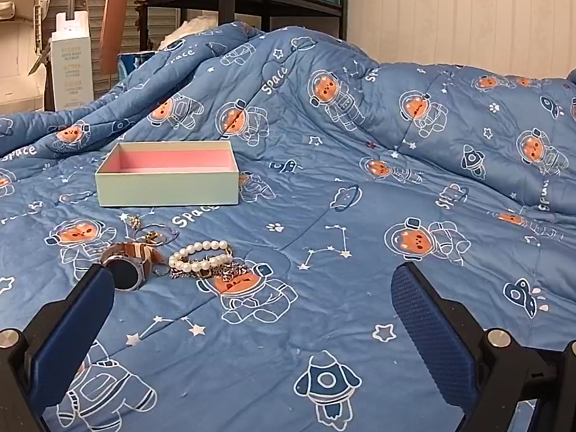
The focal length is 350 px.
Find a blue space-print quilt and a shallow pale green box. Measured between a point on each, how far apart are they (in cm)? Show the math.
Blue space-print quilt: pixel (274, 399), depth ≈ 19.3 cm
Shallow pale green box: pixel (118, 176), depth ≈ 43.7 cm
Offset across the image ≈ 23.9 cm
Depth offset = 43.7 − 19.3 = 24.4 cm
Total distance = √(offset across the image² + depth offset²) = √(23.9² + 24.4²) = 34.2 cm
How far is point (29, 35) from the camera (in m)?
1.317
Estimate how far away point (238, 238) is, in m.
0.400
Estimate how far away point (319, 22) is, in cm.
157.9
